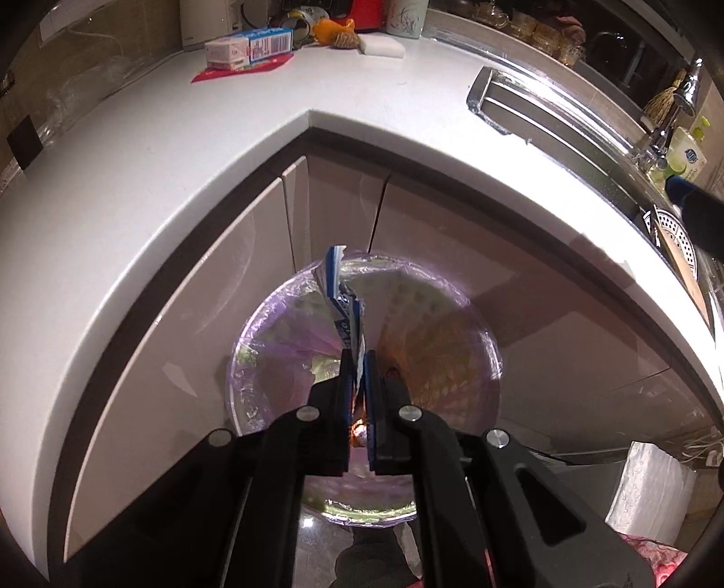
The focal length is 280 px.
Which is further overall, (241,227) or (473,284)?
(473,284)

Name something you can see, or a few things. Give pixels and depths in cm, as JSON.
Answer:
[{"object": "round trash bin", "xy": [475, 317], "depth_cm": 28.5}]

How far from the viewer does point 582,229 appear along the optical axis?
15.8 centimetres

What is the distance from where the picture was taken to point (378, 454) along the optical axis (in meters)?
0.068

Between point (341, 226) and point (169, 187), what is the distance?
0.200 m

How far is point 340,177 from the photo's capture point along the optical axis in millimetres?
247

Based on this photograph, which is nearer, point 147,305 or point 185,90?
point 147,305

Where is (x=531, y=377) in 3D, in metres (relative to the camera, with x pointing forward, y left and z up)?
(0.351, -0.265, -0.126)

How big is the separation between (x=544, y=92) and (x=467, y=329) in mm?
580

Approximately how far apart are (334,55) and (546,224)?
0.340 metres

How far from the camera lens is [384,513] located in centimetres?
18.9

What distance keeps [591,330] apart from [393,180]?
26.3cm

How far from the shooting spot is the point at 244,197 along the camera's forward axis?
0.626 ft

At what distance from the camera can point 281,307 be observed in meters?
0.272

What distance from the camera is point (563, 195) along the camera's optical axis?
173 mm

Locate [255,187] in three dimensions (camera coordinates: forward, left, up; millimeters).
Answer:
(197, 79, 84)

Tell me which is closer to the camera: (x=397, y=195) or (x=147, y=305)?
(x=147, y=305)

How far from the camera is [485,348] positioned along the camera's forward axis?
0.274m
